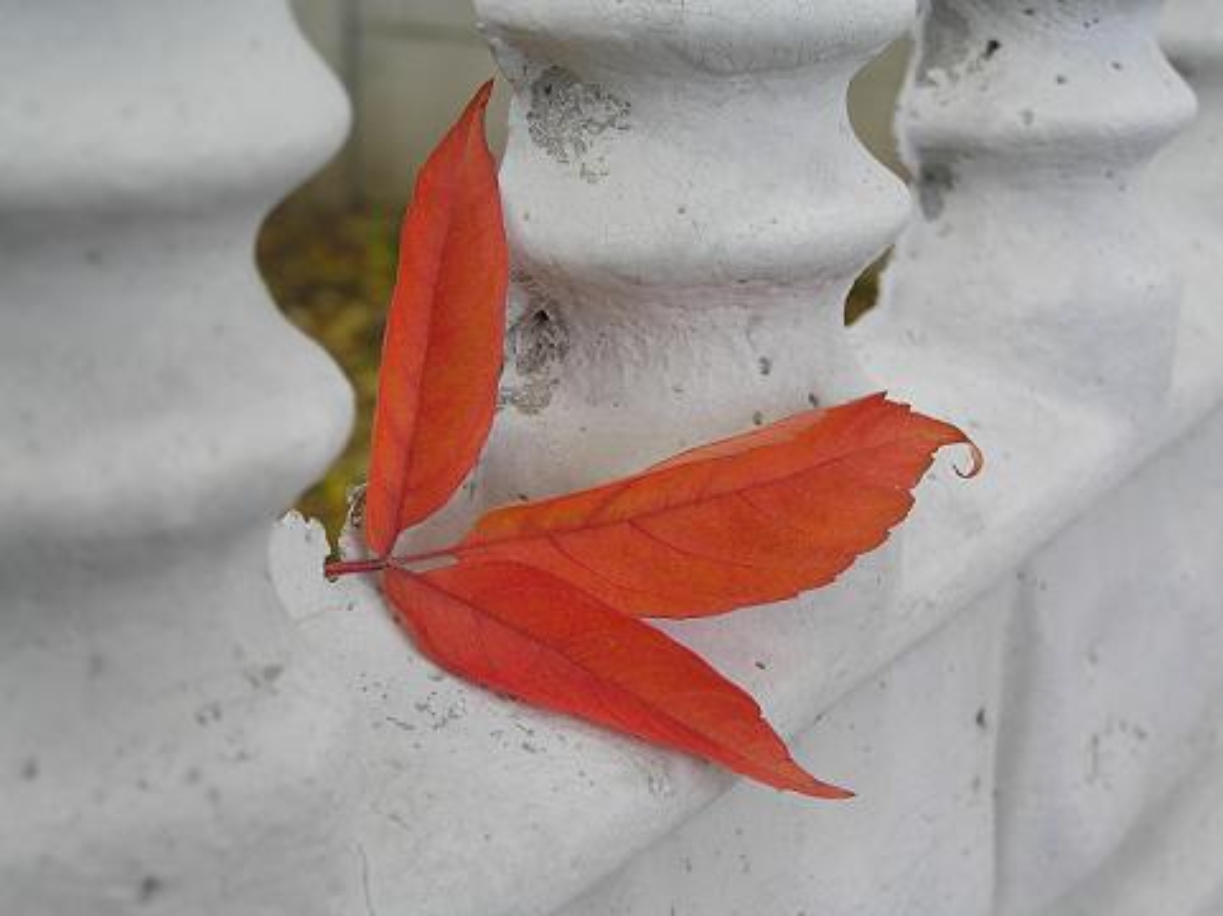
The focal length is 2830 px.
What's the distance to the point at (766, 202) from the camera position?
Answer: about 0.416m
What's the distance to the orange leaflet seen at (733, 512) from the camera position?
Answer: about 0.413m
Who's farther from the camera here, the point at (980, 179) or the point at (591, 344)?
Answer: the point at (980, 179)
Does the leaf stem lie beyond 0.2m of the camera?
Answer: yes
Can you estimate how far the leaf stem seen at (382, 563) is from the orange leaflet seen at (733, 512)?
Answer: about 0.054m
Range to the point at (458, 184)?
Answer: about 0.423m
